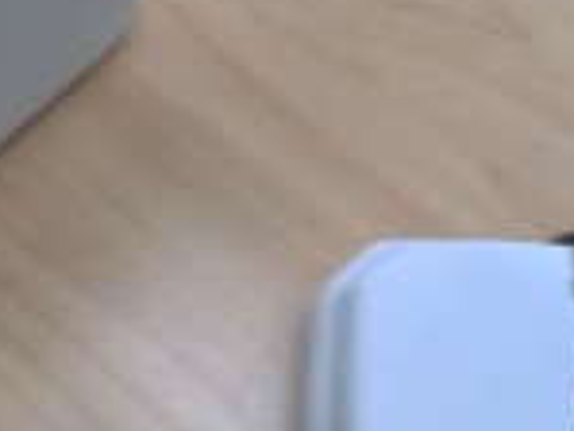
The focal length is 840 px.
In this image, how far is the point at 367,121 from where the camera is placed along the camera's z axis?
0.793ft

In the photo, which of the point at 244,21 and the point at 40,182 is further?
the point at 244,21

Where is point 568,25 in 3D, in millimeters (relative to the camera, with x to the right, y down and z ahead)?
(84, -58, 270)

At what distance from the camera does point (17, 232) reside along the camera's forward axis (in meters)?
0.209

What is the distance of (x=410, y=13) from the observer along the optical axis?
26.5 centimetres

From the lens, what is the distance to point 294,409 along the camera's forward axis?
19.6 centimetres

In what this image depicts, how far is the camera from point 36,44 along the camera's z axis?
20.8 cm

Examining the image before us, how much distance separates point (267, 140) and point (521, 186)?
0.070 metres

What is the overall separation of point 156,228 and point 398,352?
69mm

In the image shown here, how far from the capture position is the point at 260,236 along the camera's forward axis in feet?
0.716

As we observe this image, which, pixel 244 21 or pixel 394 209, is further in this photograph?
pixel 244 21

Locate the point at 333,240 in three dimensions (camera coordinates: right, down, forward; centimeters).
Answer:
(1.1, 0.7, 22.0)

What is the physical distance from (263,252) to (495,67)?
0.094m

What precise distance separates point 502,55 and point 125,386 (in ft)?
0.491

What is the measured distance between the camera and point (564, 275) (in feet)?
0.667

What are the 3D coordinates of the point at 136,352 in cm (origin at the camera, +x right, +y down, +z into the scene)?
(-3.6, 3.3, 19.7)

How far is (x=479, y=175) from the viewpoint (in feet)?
0.779

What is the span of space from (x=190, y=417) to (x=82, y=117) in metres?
0.091

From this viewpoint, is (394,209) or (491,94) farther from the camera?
(491,94)

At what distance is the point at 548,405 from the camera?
188 mm

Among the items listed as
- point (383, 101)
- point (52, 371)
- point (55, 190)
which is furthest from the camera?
point (383, 101)

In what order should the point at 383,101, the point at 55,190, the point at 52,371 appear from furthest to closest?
the point at 383,101 > the point at 55,190 > the point at 52,371

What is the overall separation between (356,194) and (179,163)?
4.8cm
